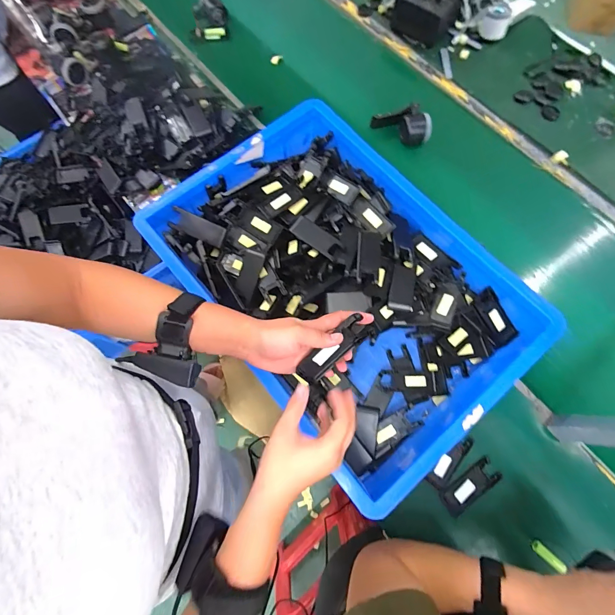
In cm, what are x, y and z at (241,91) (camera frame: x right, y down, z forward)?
(-20.7, -67.8, 107.3)

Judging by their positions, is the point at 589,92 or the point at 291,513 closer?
the point at 589,92

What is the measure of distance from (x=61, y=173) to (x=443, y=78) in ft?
3.155

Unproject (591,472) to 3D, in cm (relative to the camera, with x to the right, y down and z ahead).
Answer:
(47.8, 27.8, 57.7)

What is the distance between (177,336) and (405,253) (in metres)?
0.414

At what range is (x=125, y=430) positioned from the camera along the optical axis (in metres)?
0.264

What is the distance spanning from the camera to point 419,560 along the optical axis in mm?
451

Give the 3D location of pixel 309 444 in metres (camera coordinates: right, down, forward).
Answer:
(0.002, 0.138, 0.345)

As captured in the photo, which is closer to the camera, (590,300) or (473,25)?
(590,300)

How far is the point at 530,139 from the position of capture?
804mm

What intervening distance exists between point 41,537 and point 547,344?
610mm

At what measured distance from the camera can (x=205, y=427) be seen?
448 mm

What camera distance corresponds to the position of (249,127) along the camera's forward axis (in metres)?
0.763

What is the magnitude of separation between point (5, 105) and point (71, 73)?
24.9 centimetres

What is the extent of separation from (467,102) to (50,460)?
103.8 cm

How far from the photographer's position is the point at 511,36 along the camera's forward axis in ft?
2.908

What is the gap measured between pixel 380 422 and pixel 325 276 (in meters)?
0.265

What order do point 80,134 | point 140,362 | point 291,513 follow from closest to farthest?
point 140,362
point 80,134
point 291,513

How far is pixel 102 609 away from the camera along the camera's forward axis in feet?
0.631

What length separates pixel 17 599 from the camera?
0.549 feet

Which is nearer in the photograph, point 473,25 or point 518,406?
point 518,406

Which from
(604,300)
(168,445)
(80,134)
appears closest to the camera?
(168,445)

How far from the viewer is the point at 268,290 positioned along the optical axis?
0.604 m
